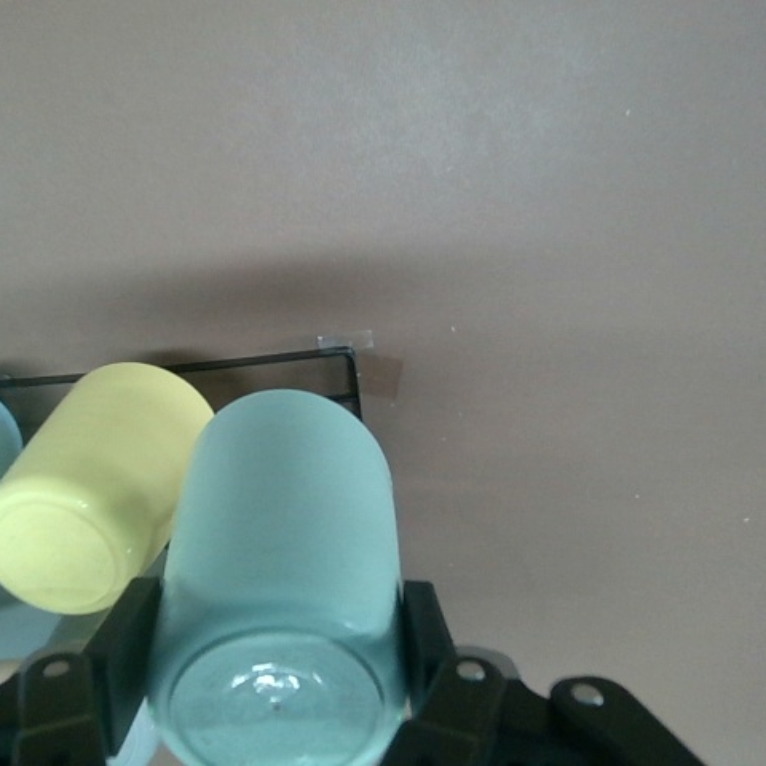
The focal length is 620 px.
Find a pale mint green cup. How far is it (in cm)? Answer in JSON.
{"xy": [278, 592], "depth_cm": 13.0}
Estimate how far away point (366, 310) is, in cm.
33.9
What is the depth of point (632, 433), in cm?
35.4
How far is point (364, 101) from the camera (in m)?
0.307
